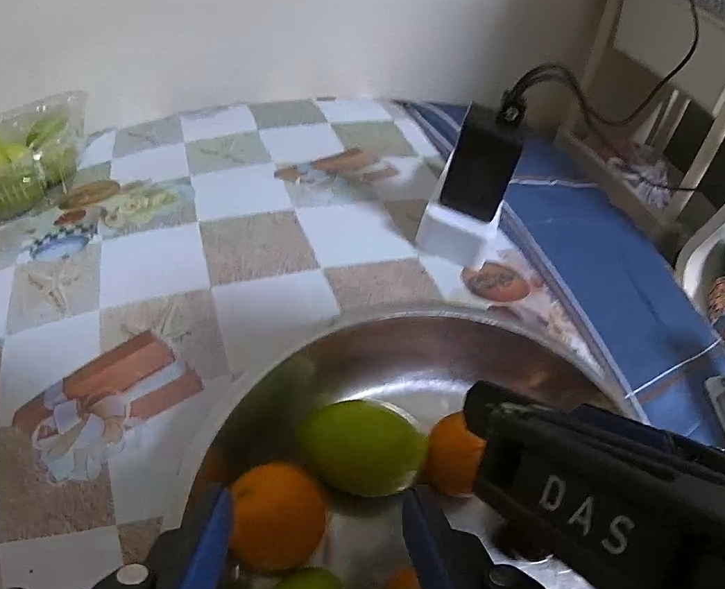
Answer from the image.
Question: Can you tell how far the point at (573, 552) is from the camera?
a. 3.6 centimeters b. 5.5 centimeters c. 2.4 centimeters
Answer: b

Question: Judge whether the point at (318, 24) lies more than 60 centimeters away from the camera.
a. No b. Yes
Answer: a

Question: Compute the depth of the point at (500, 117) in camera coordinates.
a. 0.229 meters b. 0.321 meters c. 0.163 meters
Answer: a

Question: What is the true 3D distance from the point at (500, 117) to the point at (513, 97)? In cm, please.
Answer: 1.6 centimeters

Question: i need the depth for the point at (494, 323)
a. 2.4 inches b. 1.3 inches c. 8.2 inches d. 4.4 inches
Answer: c

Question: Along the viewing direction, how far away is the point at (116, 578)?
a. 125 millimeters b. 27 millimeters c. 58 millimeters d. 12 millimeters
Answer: c

